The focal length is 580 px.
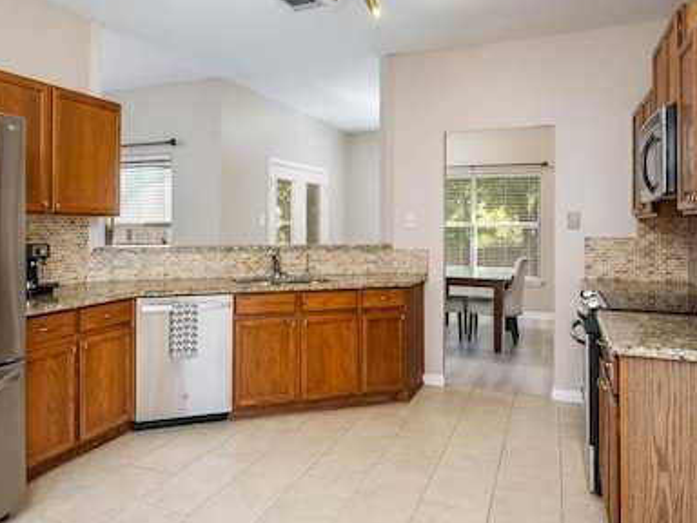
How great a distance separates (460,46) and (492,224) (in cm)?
387

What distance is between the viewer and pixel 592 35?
13.6 ft

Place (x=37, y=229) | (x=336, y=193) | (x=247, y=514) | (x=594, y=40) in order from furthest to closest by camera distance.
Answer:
1. (x=336, y=193)
2. (x=594, y=40)
3. (x=37, y=229)
4. (x=247, y=514)

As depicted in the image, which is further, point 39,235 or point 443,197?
point 443,197

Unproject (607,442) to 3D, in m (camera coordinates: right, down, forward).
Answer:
(0.98, 0.68, 2.45)

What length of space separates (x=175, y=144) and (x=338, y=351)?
2792mm

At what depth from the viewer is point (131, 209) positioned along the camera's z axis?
557cm

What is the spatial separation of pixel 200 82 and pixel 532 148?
441 centimetres

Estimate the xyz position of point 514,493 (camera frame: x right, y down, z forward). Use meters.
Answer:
(0.75, 1.06, 2.91)

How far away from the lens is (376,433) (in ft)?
11.8

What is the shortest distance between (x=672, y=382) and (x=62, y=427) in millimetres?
2659

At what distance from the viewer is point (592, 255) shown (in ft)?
14.0

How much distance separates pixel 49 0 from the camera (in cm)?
322

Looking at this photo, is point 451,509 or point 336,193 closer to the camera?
point 451,509

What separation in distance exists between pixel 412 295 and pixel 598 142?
165cm

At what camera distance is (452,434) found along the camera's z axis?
363cm

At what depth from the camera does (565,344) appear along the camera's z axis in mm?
4395

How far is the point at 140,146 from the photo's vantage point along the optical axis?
5.54m

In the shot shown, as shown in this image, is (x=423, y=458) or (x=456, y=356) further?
(x=456, y=356)

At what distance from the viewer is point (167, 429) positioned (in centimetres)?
353

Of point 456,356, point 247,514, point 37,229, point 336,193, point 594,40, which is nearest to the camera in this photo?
point 247,514

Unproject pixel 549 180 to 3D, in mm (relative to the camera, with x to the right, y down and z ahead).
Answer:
(2498, -1046, 7663)

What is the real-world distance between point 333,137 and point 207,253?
448cm
